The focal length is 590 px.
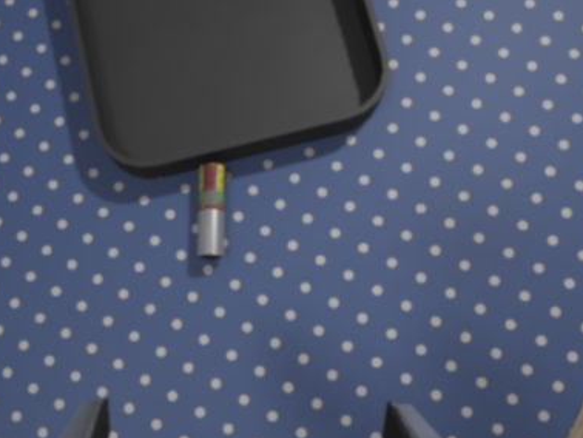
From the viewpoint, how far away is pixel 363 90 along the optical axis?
34.4 cm

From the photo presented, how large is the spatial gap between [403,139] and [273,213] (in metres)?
0.08

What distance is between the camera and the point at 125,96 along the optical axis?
338mm

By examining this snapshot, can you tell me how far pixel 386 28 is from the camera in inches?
14.05

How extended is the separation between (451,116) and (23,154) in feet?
0.79

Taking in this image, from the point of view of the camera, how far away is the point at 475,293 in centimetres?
32.2

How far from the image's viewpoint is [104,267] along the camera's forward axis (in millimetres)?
317

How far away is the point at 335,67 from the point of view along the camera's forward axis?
1.137ft

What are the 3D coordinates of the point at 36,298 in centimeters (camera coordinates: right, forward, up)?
(-14.1, 31.1, -4.3)

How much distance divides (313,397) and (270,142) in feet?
0.45

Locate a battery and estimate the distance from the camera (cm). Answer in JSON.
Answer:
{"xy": [212, 212], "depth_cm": 31.2}

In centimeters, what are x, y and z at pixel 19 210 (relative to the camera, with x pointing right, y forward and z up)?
(-15.4, 32.2, 0.5)

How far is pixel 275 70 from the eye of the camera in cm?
34.5

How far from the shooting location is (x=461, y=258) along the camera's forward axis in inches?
12.83

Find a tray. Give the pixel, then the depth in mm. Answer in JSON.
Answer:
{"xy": [218, 26], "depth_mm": 350}
